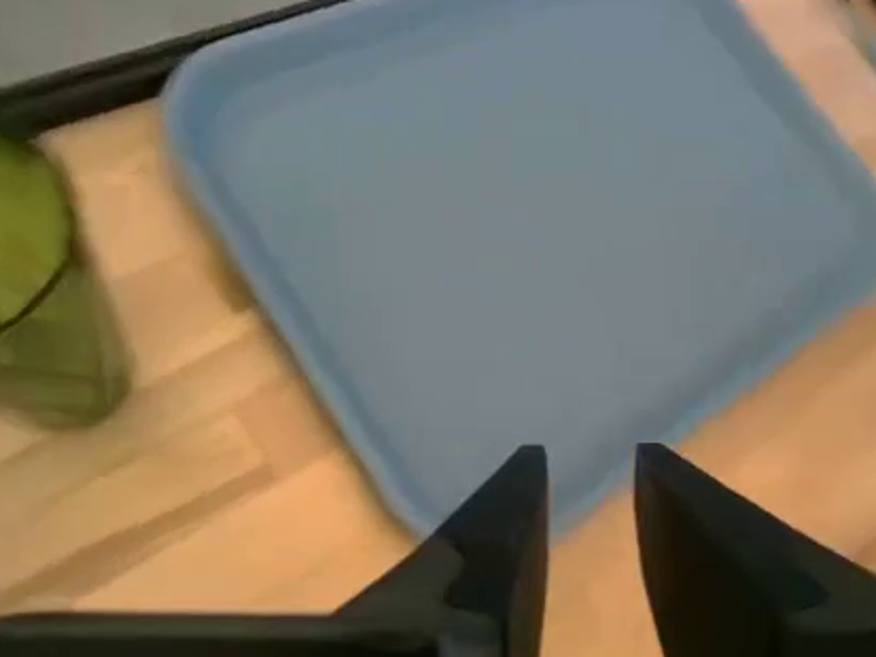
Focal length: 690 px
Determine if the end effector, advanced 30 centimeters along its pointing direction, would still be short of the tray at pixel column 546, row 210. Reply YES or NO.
YES

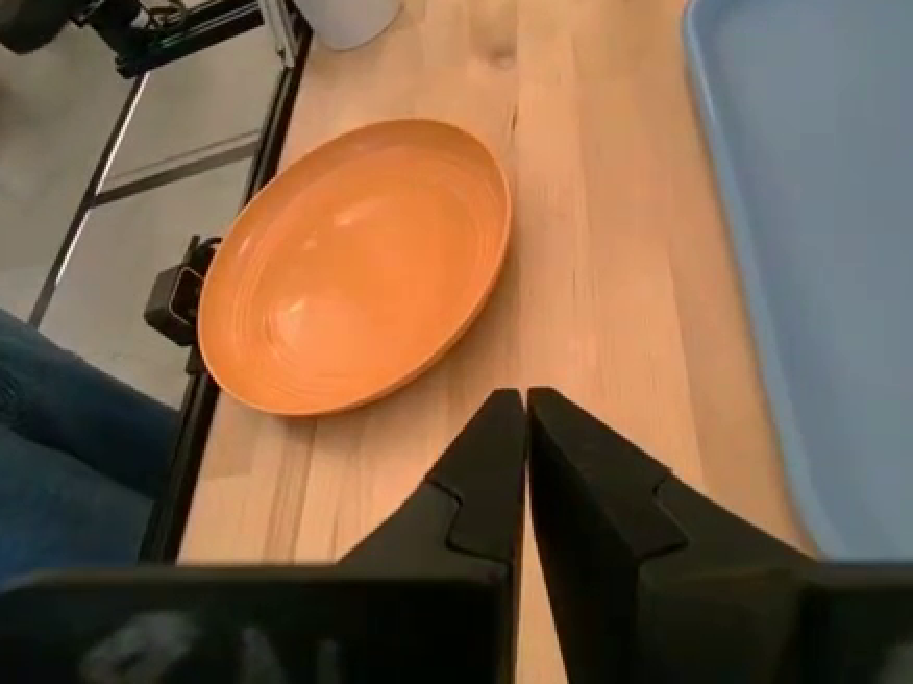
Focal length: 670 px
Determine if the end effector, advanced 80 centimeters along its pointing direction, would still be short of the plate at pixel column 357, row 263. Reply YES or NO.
NO

